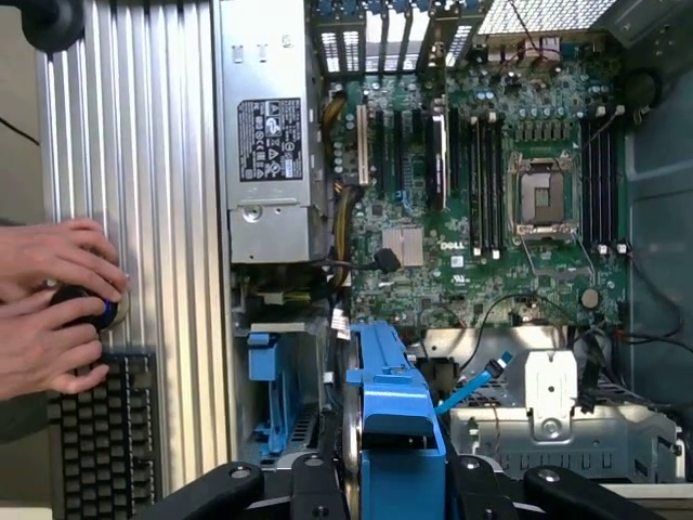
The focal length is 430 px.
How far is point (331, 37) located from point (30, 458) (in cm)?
66.9

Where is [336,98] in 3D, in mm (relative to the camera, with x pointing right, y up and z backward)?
(-9, 164, -416)

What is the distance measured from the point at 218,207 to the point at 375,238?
0.649ft

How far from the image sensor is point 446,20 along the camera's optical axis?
1.200ft

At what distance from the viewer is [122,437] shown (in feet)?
1.601

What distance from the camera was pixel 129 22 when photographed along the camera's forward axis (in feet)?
1.676

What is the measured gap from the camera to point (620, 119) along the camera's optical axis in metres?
0.460

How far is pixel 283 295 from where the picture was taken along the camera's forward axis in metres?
0.410

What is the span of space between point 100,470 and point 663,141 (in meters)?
0.699

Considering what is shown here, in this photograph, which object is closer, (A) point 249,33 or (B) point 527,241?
(A) point 249,33

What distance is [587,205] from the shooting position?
468 millimetres

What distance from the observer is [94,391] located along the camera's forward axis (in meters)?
0.488

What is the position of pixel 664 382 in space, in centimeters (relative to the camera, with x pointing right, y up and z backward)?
(31.3, -11.6, -41.4)

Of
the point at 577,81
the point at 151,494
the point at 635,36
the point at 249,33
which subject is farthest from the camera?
the point at 151,494

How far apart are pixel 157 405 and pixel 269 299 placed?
237 mm

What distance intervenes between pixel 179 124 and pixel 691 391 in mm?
601

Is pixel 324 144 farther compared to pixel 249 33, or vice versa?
pixel 324 144

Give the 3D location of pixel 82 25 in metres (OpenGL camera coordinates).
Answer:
(-0.319, 0.290, -0.511)

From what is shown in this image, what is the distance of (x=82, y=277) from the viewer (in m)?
0.454

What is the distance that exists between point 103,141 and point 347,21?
34.1cm

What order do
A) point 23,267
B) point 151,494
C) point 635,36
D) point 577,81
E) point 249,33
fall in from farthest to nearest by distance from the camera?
point 151,494 → point 577,81 → point 23,267 → point 635,36 → point 249,33

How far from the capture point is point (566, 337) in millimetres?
495

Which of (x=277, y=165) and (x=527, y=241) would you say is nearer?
(x=277, y=165)
